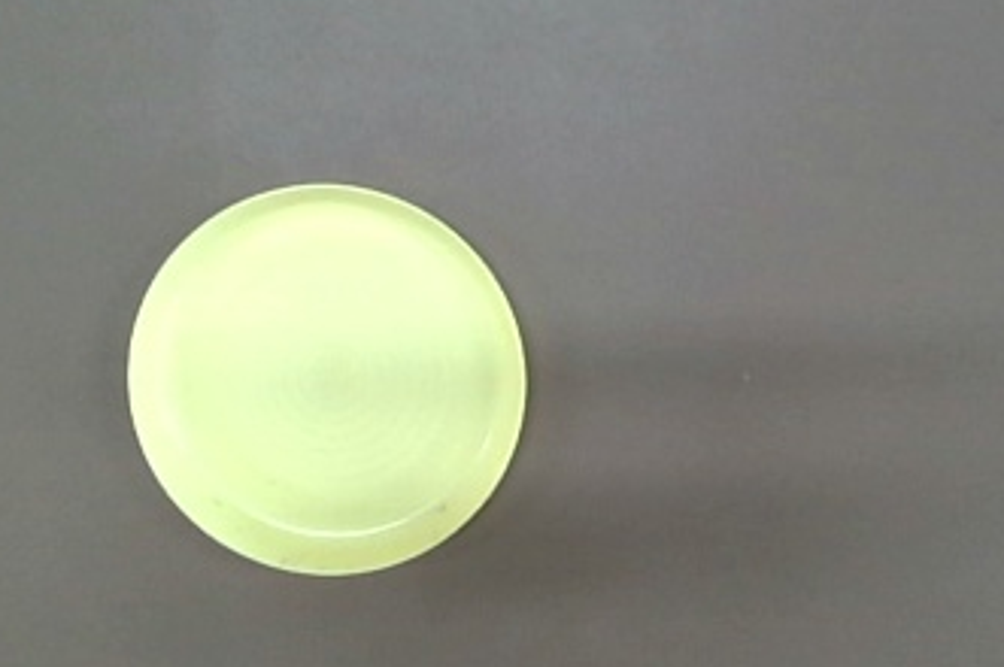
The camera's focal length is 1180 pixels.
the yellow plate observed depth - 56 centimeters
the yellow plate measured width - 19 centimeters
